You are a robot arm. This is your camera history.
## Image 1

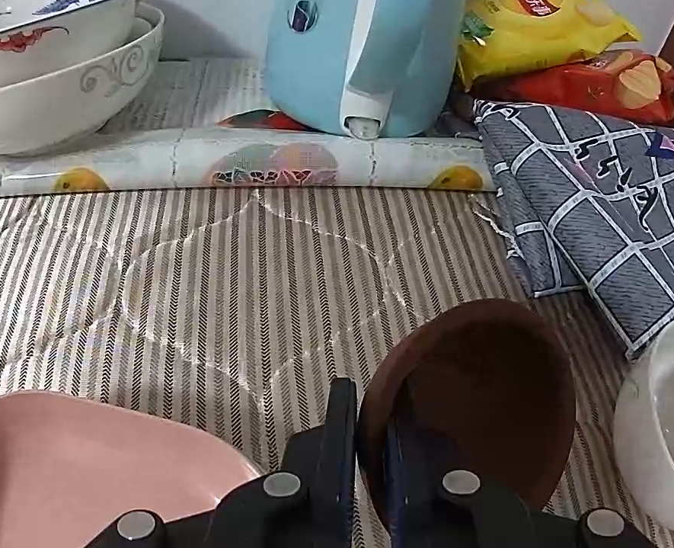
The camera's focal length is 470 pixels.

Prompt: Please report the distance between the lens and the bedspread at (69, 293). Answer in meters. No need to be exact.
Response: 0.23

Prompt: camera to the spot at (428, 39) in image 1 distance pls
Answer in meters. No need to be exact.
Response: 0.28

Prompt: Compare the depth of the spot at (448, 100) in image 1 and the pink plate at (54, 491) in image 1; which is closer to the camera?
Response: pink plate at (54, 491) in image 1

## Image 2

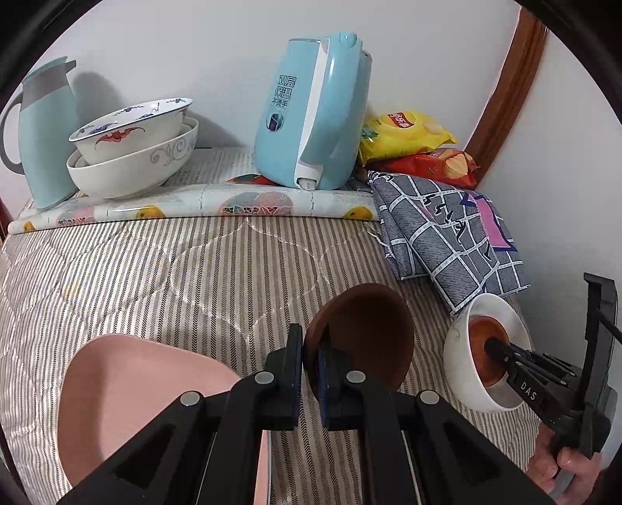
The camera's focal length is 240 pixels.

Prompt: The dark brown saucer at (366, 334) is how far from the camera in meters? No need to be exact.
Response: 0.13

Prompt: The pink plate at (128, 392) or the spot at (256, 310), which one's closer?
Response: pink plate at (128, 392)

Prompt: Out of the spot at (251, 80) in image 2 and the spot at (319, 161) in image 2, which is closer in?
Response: spot at (319, 161) in image 2

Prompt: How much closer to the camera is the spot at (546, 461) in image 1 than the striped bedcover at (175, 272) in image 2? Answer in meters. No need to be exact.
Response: 0.09

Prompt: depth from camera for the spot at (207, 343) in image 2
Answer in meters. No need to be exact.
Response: 0.17

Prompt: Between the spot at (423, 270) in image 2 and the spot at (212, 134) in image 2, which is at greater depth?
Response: spot at (212, 134) in image 2

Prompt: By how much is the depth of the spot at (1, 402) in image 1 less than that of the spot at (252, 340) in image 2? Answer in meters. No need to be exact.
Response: 0.04

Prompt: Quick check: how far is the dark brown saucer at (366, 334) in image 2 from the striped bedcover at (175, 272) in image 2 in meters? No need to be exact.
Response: 0.18

